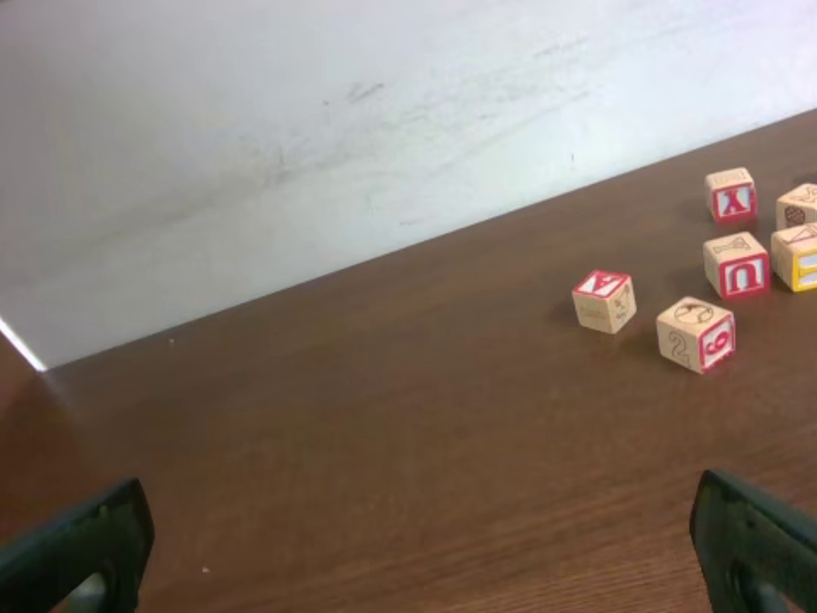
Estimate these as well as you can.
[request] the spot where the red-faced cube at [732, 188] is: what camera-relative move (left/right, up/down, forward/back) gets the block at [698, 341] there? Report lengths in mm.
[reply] Right: 89 mm, then up: 114 mm, then forward: 123 mm.
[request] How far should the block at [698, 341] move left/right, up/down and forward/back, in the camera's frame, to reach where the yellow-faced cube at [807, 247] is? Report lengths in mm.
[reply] Right: 83 mm, then up: 57 mm, then forward: 28 mm.
